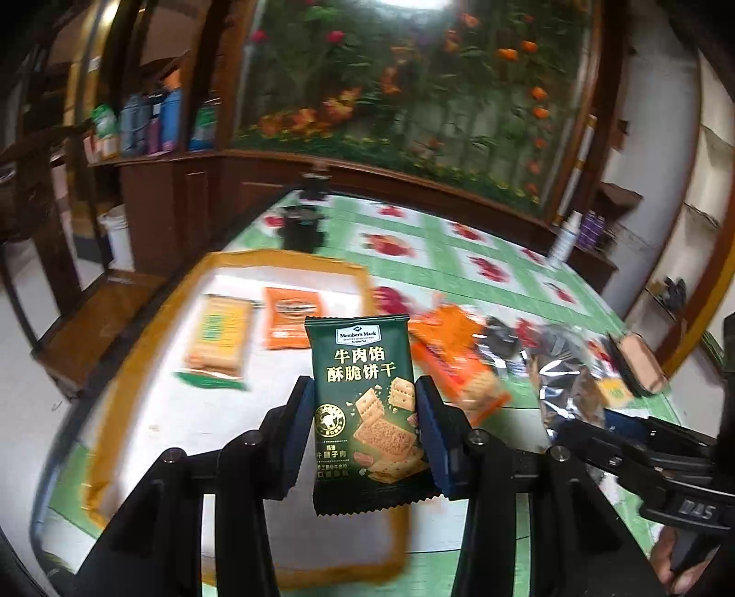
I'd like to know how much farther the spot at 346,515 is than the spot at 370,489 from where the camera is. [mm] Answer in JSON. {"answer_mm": 51}
